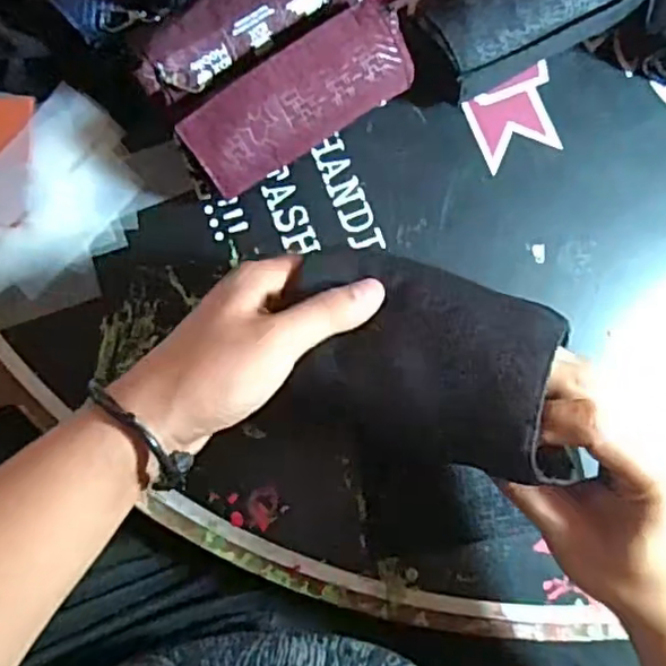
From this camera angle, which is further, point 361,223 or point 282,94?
point 361,223

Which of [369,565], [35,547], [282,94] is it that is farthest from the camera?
[369,565]

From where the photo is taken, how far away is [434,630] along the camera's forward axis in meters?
0.45

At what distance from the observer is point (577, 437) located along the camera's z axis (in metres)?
0.29

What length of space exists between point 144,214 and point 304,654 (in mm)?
278

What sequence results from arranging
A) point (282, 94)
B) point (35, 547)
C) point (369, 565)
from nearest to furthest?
point (35, 547) < point (282, 94) < point (369, 565)

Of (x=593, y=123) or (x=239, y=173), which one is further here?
(x=593, y=123)

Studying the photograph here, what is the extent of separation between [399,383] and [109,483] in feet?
0.67

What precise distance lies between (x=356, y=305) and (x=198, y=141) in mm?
154

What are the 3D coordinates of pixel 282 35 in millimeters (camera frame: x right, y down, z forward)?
(-32, -185, 427)

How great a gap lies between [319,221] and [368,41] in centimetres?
11.8

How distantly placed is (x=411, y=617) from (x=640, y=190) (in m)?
0.32

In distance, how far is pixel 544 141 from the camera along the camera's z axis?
1.567 feet

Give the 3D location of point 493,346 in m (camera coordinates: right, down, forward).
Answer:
(0.069, 0.005, 0.302)

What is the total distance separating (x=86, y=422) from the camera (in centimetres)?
31.1

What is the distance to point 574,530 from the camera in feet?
1.08

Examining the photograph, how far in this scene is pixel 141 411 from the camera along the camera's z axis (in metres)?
0.31

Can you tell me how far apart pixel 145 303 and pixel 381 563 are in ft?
0.73

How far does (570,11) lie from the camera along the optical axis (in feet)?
1.42

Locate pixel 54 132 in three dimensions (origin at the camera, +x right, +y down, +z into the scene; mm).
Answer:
(-180, -130, 449)

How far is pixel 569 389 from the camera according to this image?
31.4cm

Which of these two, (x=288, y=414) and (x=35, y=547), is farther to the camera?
(x=288, y=414)

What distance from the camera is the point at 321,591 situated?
1.468ft
